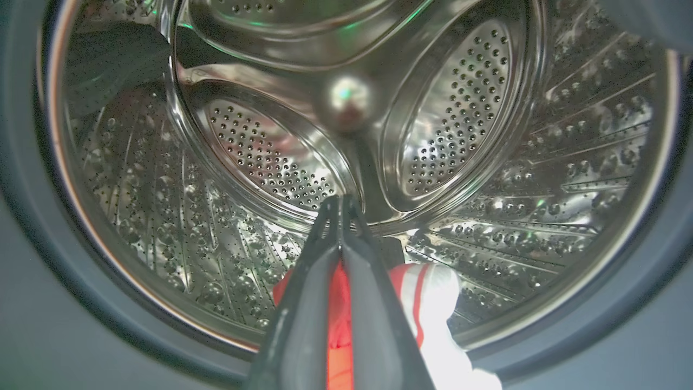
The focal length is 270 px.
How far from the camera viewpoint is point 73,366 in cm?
12.3

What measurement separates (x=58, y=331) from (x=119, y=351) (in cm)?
4.3

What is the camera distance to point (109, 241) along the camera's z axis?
153mm

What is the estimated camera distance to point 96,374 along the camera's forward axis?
0.439 feet

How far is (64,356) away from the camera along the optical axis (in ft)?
0.39

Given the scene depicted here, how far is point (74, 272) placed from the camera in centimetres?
12.9

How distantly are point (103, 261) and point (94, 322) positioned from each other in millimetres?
33

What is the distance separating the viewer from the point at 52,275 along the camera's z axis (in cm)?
11.8

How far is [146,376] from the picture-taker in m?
0.16

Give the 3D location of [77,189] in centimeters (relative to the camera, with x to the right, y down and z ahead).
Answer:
(-13.2, 0.1, 12.7)

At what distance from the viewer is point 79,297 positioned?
13.2cm

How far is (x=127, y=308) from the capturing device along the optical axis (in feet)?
0.51

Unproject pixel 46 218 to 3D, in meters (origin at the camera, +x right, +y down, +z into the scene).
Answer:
(-0.134, 0.014, 0.114)

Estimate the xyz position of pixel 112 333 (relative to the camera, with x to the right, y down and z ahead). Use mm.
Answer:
(-135, 85, 149)
